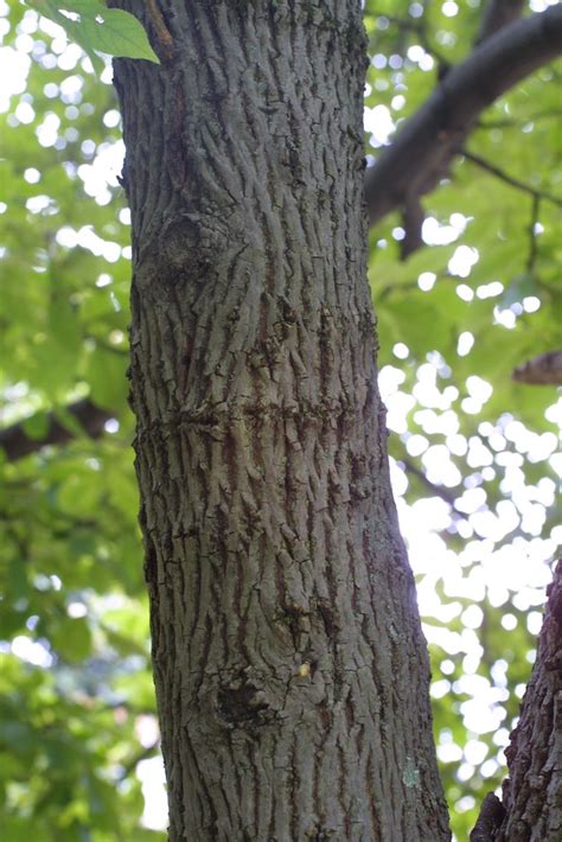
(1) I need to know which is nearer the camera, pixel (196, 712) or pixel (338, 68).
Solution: The nearer one is pixel (196, 712).
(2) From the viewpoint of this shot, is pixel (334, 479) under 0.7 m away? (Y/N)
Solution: N
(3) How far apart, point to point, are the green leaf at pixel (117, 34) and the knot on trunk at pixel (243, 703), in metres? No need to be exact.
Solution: 0.6 m or so.
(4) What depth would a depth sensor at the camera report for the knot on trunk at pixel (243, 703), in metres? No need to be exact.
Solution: It's about 1.2 m away.
